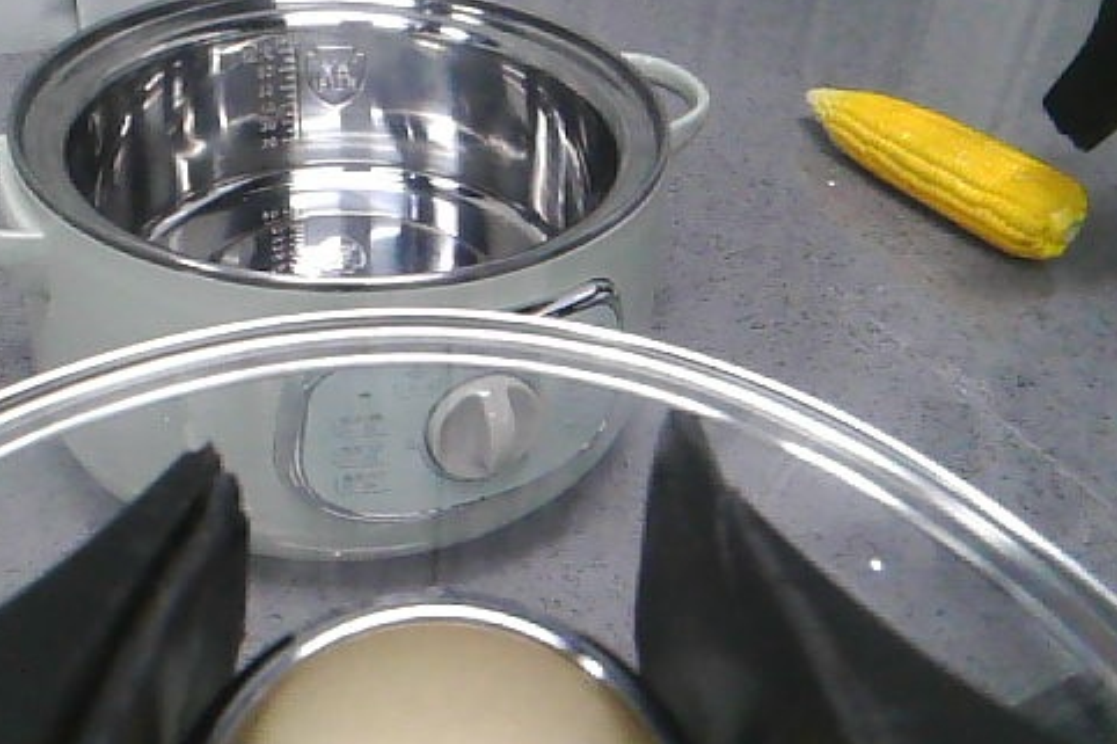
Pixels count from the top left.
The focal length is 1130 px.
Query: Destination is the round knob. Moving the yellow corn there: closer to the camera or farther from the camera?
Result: closer
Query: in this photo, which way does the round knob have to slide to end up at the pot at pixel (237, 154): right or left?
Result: left
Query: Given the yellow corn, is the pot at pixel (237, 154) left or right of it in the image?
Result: left
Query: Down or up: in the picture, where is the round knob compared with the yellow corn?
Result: down
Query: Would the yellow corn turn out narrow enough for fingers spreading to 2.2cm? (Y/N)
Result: N
